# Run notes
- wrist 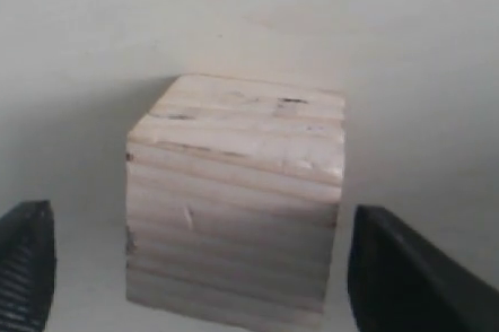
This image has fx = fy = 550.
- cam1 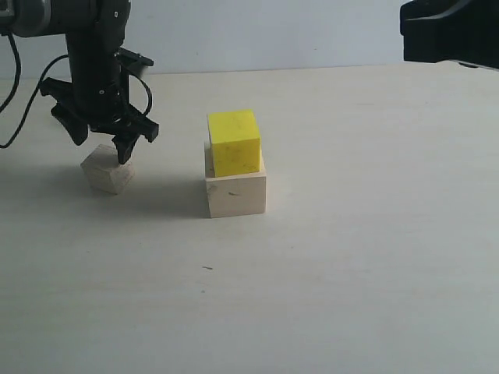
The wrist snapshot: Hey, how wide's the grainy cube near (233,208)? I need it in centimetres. 5.0 cm.
